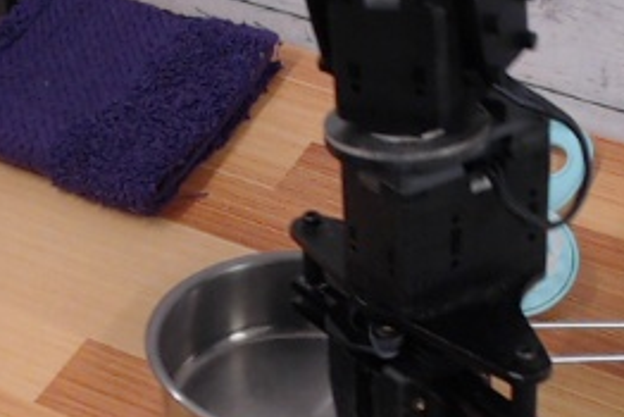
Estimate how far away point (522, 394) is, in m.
0.337
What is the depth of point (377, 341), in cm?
38.1
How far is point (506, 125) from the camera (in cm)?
35.0
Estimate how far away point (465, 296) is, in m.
0.362
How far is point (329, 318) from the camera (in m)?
0.387
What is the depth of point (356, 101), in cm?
34.1
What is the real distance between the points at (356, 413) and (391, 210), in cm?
6.6
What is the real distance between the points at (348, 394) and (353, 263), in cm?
3.8
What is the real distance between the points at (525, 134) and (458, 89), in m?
0.024
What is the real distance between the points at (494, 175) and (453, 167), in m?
0.013
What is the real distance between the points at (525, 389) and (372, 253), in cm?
5.2
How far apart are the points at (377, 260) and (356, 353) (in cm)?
3.2
